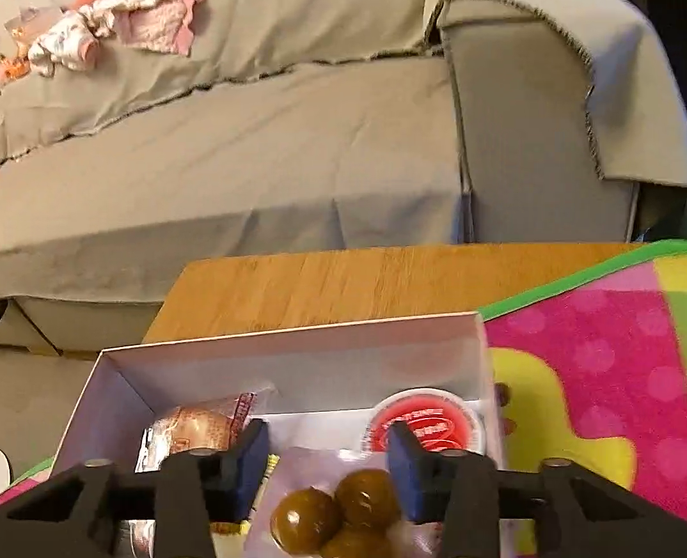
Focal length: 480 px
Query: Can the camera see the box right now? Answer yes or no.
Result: yes
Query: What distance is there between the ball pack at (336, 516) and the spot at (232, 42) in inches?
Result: about 46.2 inches
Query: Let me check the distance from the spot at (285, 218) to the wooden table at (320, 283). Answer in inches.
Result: about 12.5 inches
